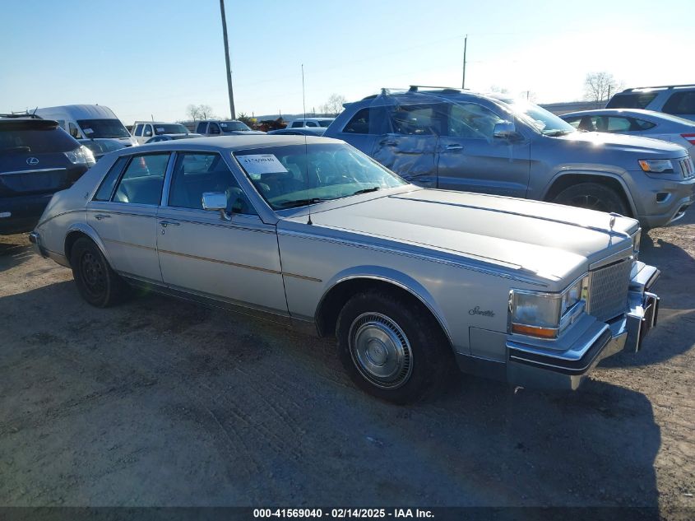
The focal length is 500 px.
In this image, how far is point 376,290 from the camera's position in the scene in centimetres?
296

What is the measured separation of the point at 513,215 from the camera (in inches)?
133

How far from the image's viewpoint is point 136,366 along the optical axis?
3701 mm

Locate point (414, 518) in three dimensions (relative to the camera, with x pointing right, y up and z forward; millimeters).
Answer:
(301, -1166, 2240)

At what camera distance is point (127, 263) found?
14.7 feet

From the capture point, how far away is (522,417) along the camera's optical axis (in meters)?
2.94

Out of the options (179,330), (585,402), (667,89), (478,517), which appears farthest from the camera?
(667,89)

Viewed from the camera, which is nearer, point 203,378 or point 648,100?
point 203,378

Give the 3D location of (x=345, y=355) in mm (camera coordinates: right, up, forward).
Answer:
(-16, -604, 3168)

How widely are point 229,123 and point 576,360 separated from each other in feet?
64.8

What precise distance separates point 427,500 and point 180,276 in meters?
2.59

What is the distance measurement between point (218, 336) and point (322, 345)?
932 mm

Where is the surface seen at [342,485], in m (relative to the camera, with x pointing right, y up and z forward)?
(-0.02, -1.10, 2.43)

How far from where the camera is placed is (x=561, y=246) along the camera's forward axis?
2760 mm

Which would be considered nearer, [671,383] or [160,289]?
[671,383]

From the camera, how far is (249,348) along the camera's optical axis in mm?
3951

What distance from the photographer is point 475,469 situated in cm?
252

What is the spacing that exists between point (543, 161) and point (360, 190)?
287cm

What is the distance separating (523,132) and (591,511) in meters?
4.68

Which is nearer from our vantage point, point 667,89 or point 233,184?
point 233,184

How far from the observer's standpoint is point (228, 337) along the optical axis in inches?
164

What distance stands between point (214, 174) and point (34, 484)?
89.9 inches

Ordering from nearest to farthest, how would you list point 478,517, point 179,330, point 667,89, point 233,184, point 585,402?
point 478,517
point 585,402
point 233,184
point 179,330
point 667,89
